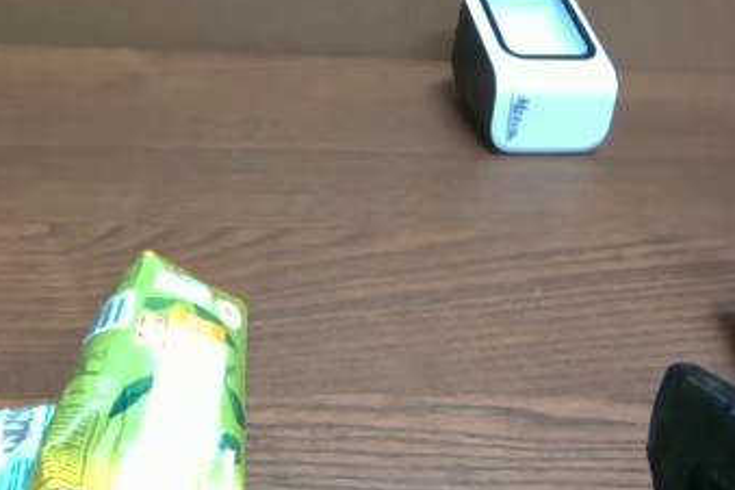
Input: Gust hitting the green packet @ 139,478 on its outward-facing side: would it move right or left in the photo?
Output: right
Input: To protect a centred gripper from the green packet @ 139,478, on which side should a bumper pad go, right or left?
Output: left
